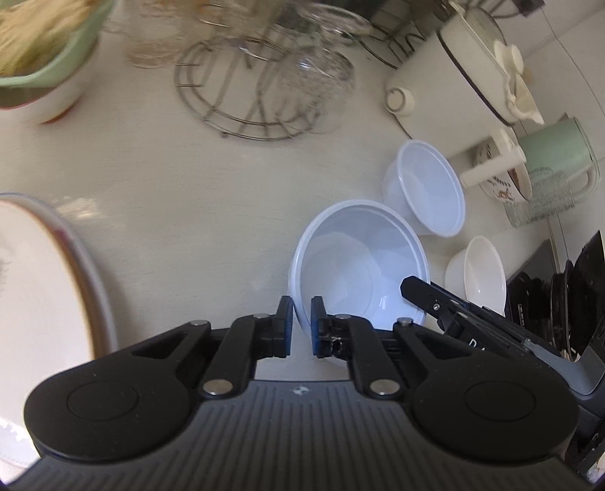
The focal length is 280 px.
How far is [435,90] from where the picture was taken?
29.8 centimetres

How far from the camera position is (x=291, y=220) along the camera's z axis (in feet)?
0.840

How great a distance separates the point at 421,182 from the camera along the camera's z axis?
0.352 meters

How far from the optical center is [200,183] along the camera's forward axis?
22.7 cm

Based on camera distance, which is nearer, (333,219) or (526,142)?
(333,219)

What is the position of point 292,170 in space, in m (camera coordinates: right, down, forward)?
(-0.010, -0.066, 0.271)

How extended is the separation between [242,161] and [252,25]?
15.1cm

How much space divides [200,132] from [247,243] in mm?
113

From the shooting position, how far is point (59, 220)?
0.139 m

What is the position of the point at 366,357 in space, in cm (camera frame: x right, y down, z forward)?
(1.8, 3.4, 7.4)

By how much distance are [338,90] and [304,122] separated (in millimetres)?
80

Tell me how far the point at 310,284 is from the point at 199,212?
4.21 inches

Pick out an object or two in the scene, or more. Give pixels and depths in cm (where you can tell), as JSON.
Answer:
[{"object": "pale blue plastic bowl", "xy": [359, 264], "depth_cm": 23.3}, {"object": "black stove", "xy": [567, 302]}, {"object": "green kettle", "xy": [559, 151]}]

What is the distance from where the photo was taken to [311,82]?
0.690 feet

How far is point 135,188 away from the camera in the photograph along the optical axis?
0.201 metres

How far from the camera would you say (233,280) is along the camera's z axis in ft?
0.721

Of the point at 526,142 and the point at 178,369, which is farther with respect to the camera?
the point at 526,142

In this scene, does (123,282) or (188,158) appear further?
(188,158)
